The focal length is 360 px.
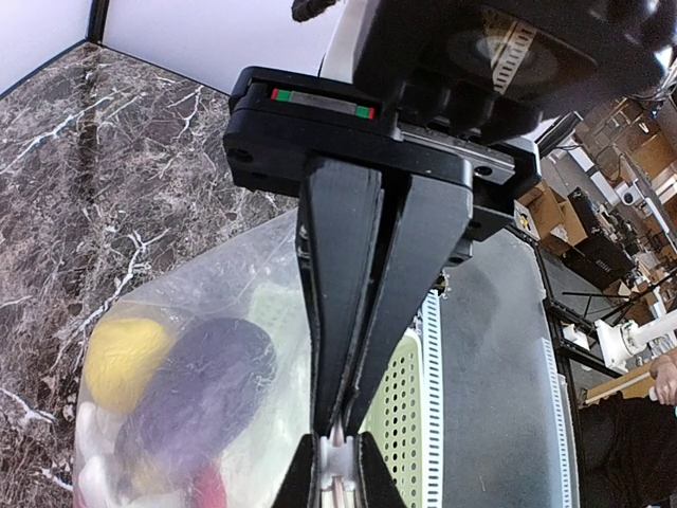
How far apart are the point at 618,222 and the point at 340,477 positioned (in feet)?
14.396

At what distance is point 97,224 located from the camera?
384mm

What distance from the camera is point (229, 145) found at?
96mm

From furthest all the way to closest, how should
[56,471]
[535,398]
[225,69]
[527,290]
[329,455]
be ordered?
[527,290], [225,69], [535,398], [56,471], [329,455]

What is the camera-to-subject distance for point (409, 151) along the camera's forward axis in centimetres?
9.6

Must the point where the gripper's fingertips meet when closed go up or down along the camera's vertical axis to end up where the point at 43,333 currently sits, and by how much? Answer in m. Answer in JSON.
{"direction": "down", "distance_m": 0.027}

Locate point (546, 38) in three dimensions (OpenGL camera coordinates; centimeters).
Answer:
(2.7, 2.7, -3.4)

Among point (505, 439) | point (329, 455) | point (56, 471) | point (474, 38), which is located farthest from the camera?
point (505, 439)

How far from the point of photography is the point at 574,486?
51.4cm

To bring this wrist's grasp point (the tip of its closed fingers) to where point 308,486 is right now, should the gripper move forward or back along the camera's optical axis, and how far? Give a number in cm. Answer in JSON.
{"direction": "back", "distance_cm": 2.6}

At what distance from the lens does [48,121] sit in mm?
416

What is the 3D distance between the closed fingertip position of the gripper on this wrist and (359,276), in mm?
49

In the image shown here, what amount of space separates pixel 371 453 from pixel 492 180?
9.2 cm

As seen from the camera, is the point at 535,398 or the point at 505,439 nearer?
the point at 505,439

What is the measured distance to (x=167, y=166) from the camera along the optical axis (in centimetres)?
48.6

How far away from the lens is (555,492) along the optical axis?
1.590 ft

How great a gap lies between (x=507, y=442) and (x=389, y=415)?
0.273 m

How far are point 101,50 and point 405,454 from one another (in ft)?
2.845

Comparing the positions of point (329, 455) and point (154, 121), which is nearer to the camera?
point (329, 455)

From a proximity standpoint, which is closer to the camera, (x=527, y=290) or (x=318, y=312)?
(x=318, y=312)

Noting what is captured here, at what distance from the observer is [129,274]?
1.235ft

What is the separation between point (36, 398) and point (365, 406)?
34.7 cm

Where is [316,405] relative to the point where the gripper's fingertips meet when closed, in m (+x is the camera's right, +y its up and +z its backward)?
(-0.006, 0.013, -0.001)

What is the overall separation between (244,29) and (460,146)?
67.2 centimetres

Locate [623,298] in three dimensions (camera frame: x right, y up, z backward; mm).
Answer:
(3058, -454, -2902)

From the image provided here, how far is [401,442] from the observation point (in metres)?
0.366

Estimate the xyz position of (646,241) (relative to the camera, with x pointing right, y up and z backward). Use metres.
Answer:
(3.793, 0.161, -3.185)
